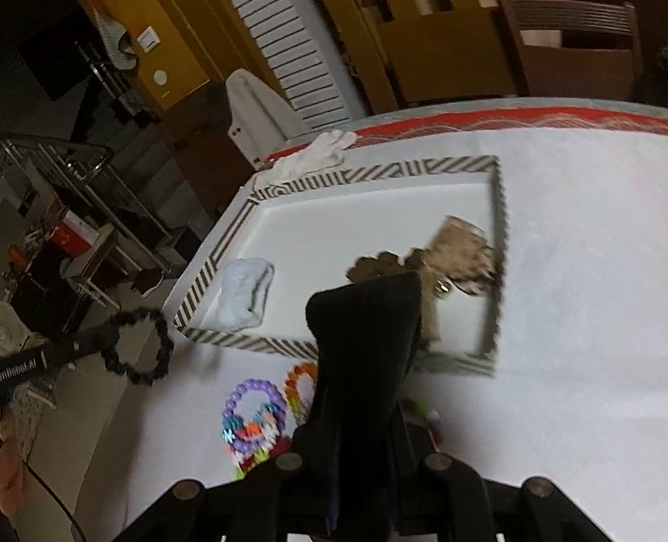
What's the range from the camera to the surface at (140, 265)? Roughly is fine.
Answer:
2463 mm
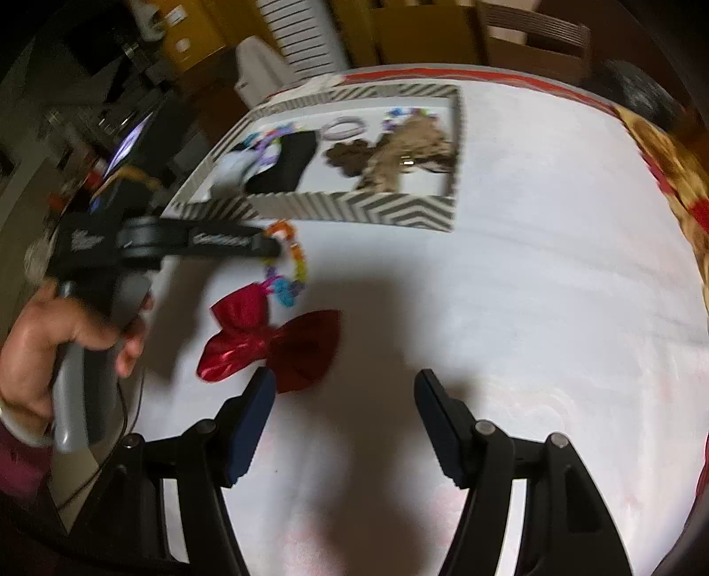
What's the range from the camera to the surface at (313, 219)? Roughly is fine.
Answer:
234 mm
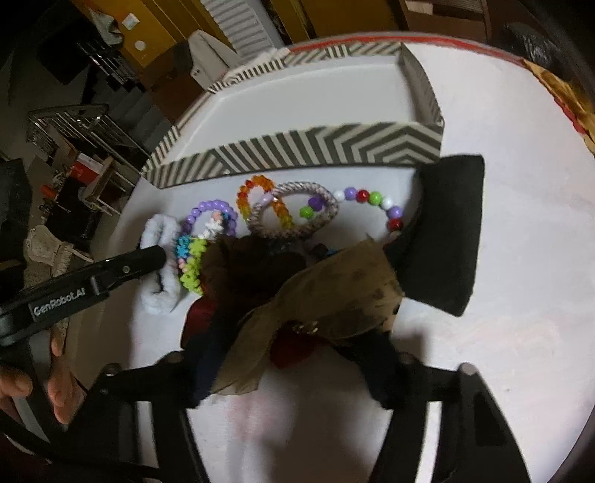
What's the range from the camera to the surface at (126, 134)? Roughly is fine.
Answer:
1552 mm
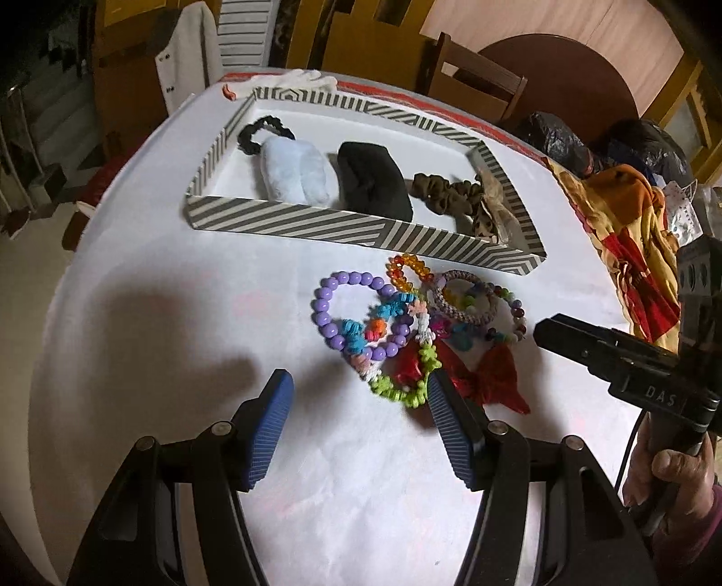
What's the range from the camera to the surface at (204, 235)? Roughly is fine.
Answer:
186 mm
